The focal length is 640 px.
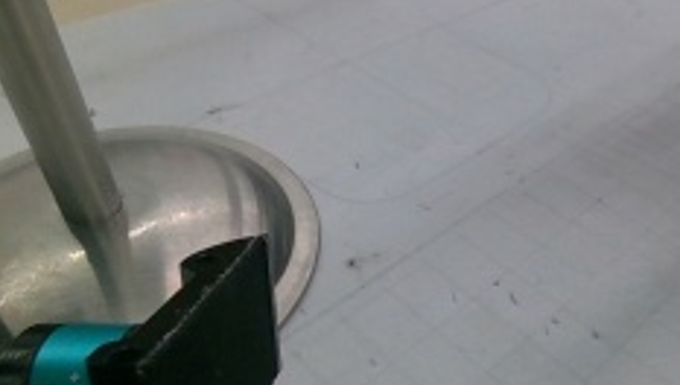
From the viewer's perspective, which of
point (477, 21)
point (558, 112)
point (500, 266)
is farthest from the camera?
point (477, 21)

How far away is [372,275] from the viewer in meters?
0.229

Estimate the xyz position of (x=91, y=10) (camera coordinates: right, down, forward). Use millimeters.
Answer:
(-139, -104, 401)

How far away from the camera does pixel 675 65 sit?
1.127 ft

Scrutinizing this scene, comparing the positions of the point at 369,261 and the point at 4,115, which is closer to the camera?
the point at 369,261

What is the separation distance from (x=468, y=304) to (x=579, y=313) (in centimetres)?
3.9

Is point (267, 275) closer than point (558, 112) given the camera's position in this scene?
Yes

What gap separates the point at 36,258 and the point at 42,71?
0.075m

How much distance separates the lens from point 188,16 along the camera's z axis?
0.393m

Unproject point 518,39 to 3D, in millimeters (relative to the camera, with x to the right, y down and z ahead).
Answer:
(105, -90, 368)

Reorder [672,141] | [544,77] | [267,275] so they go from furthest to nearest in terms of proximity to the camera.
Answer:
[544,77]
[672,141]
[267,275]

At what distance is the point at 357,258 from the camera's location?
0.236 meters

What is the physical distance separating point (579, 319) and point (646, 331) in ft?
0.077

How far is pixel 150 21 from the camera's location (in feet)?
1.276

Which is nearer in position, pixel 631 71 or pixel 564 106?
pixel 564 106

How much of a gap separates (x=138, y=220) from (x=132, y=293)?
0.130ft

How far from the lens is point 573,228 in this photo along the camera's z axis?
243mm

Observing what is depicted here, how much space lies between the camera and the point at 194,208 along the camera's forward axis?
0.850 feet

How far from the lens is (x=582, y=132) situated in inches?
11.55

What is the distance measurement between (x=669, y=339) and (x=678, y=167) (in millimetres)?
104

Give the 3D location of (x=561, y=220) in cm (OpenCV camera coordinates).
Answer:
(9.0, 1.1, 24.7)

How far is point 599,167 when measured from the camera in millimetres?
272

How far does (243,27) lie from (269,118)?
96 millimetres
